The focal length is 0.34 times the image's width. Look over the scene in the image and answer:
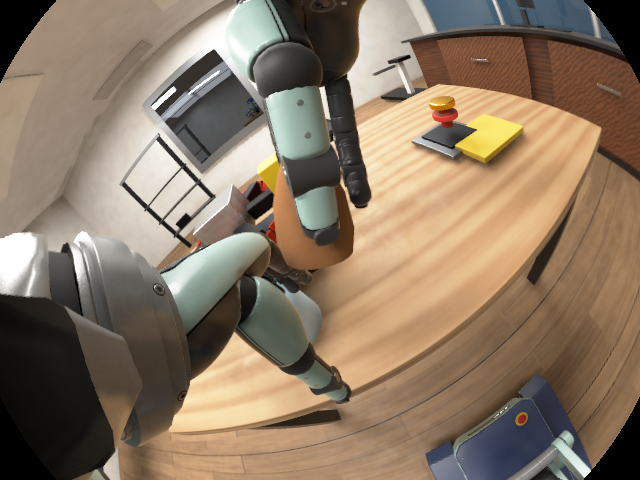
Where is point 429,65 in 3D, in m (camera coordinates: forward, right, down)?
(1.896, 1.437, -2.290)

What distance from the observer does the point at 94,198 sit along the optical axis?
271.3 centimetres

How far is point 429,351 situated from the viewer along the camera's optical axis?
21.4 cm

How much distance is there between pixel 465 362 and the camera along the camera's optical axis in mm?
664

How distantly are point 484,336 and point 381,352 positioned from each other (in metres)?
0.844

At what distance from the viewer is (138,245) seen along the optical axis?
3707 mm

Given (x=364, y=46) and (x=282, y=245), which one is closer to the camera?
(x=282, y=245)

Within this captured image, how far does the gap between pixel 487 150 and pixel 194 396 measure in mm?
756

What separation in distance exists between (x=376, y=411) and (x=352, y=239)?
1013 mm

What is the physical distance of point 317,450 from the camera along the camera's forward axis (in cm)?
68.4

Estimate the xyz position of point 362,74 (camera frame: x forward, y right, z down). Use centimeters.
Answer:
(317.9, 80.7, -314.3)

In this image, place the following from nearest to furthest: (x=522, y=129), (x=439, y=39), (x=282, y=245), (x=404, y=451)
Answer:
(x=282, y=245), (x=522, y=129), (x=404, y=451), (x=439, y=39)

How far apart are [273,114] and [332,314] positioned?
282 millimetres

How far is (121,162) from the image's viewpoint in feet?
8.754

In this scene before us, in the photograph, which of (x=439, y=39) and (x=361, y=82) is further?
(x=361, y=82)

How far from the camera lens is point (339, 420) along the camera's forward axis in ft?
2.499

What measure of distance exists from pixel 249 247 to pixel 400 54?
16.649 ft

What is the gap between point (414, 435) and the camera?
56.5 cm

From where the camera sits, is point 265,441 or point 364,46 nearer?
point 265,441

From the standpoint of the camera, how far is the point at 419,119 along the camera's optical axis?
528 mm

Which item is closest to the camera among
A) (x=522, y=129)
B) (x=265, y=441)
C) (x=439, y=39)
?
(x=522, y=129)

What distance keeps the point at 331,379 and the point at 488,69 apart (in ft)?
8.768

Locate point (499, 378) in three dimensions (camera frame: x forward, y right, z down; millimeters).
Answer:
(528, 738, 570)
